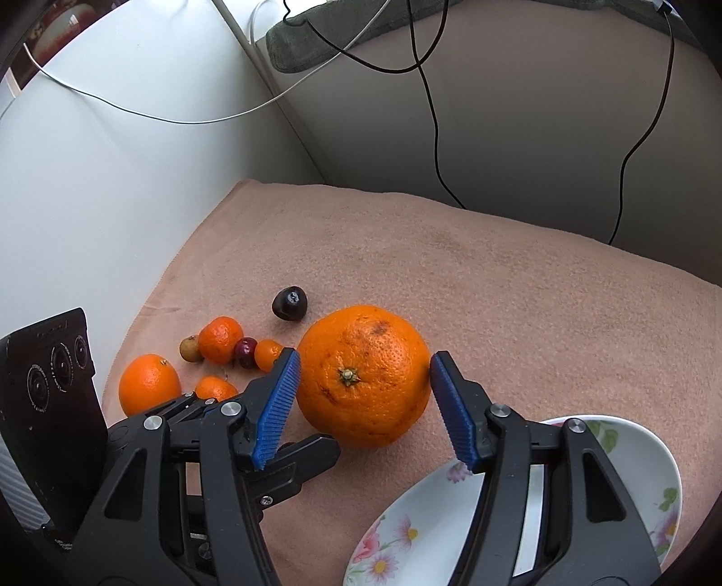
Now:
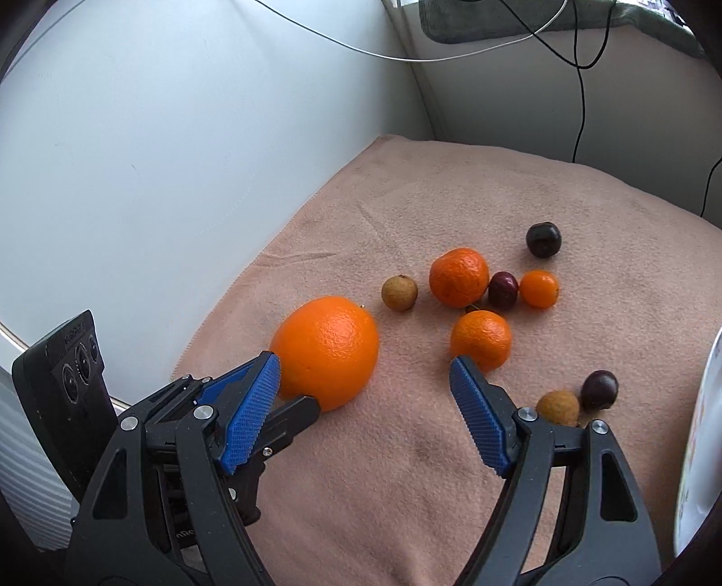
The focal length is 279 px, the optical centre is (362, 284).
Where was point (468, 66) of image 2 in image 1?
[317, 92]
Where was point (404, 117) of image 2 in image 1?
[269, 153]
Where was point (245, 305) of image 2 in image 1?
[136, 347]
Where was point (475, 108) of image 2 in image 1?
[334, 132]
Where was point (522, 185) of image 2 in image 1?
[312, 234]
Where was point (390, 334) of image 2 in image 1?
[191, 378]
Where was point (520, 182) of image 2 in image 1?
[312, 230]
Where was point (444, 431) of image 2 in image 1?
hidden
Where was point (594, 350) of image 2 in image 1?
hidden
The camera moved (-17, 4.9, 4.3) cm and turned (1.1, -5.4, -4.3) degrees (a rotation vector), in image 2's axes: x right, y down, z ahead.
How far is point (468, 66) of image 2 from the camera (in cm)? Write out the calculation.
Match in image 1: (317, 92)
Lens distortion: too large to triangulate
Depth: about 29.7 cm
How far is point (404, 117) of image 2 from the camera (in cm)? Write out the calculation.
Match in image 1: (269, 153)
Lens distortion: too large to triangulate
Depth: about 39.2 cm
